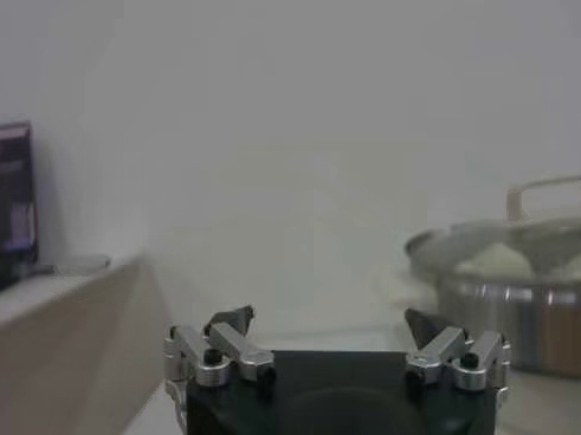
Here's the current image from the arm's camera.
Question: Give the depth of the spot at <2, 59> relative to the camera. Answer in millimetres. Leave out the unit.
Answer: 792

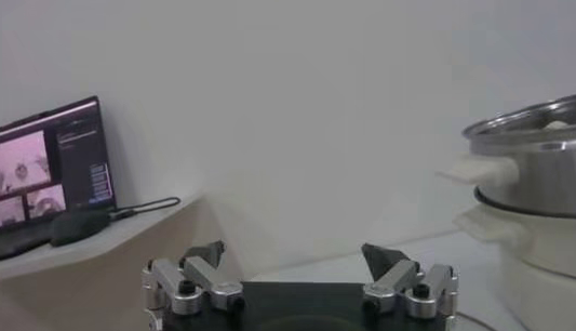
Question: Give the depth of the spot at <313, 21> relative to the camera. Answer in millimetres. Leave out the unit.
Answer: 703

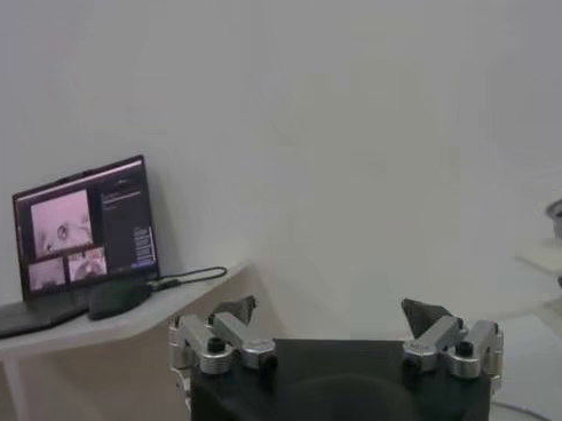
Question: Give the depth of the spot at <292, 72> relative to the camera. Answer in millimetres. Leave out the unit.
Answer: 727

